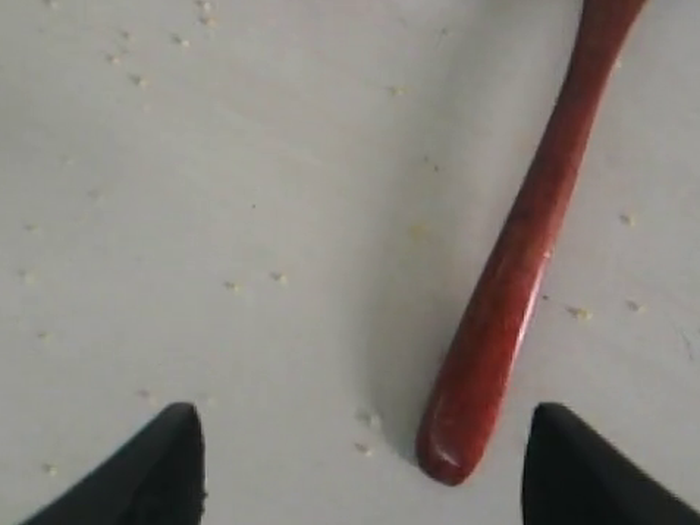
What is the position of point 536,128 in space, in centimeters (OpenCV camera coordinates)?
(4.3, -3.1, 16.6)

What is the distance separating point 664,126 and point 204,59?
0.107 metres

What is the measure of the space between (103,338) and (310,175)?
0.062 meters

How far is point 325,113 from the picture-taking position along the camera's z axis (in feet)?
0.553

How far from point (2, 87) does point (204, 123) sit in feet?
0.158

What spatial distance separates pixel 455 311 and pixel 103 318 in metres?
0.083

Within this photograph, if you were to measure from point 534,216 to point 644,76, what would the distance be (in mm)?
40

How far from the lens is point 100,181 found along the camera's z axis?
6.79 inches

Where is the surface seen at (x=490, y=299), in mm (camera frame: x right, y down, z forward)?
(33, 9, 166)

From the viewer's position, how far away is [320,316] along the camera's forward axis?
0.170 metres

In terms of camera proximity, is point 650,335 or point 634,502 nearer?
point 634,502

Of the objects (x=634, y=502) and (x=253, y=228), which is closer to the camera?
(x=634, y=502)

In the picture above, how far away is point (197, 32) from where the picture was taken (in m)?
0.170

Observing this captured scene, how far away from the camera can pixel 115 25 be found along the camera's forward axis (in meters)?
0.171

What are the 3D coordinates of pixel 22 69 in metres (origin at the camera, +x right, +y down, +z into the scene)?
(-0.076, -0.045, 0.173)

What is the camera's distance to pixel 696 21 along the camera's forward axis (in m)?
0.163

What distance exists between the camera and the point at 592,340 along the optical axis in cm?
16.7

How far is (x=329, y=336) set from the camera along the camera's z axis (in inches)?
6.71

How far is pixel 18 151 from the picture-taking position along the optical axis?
0.569 ft
